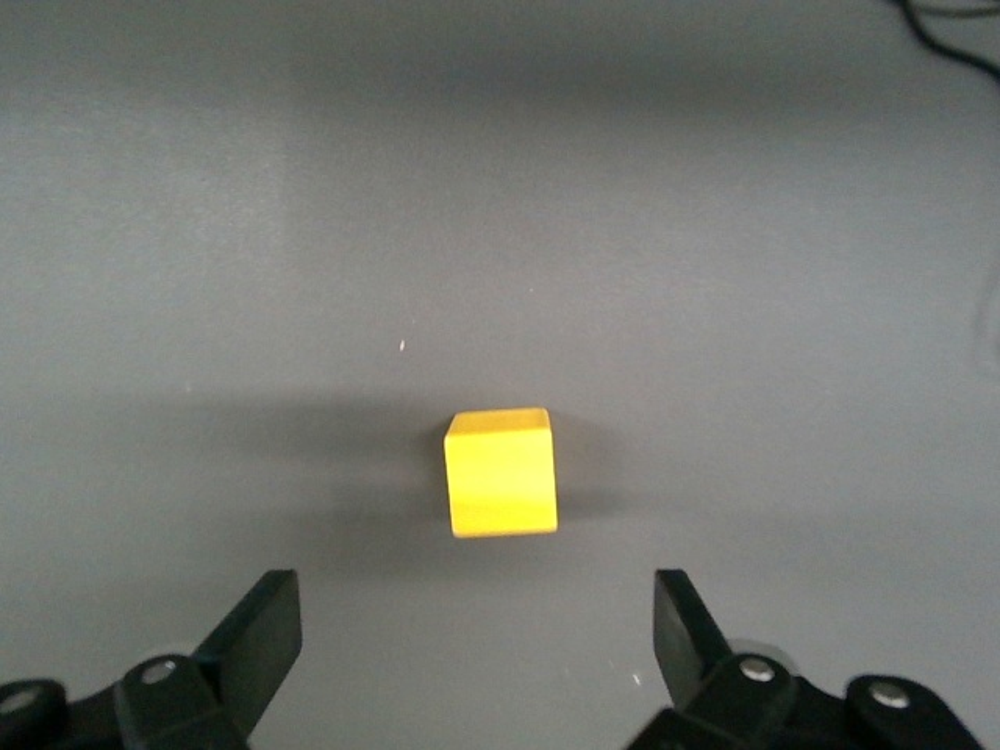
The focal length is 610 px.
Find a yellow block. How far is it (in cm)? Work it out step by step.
Location: (497, 452)
Edge pixels: (448, 476), (554, 469)
Apparent size = sqrt((554 - 448)^2 + (476 - 469)^2) = 106 px
Actual size: about 4.7 cm
Distance from the camera = focal length * actual size / apparent size = 610 * 4.7 / 106 = 27.0 cm
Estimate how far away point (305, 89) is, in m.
0.305
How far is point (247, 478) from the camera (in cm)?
33.3
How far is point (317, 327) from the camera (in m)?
0.321
